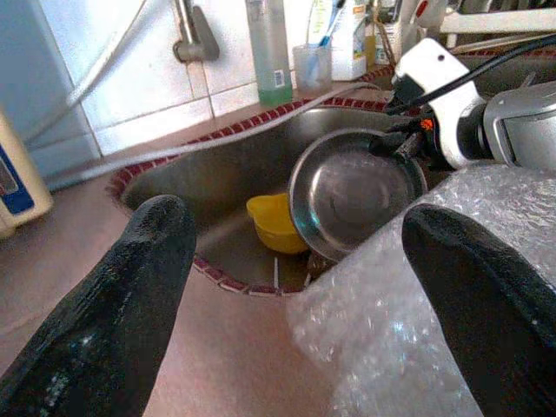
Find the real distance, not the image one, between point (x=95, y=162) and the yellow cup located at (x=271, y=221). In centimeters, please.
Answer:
That's roughly 24.6cm.
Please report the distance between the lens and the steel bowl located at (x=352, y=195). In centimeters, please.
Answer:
I'd say 43.0cm.
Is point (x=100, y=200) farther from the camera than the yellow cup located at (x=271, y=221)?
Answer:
nope
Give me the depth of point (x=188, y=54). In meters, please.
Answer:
Maybe 0.495m.
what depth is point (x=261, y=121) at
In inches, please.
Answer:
22.0in from the camera.
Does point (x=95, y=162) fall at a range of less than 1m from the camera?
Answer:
yep
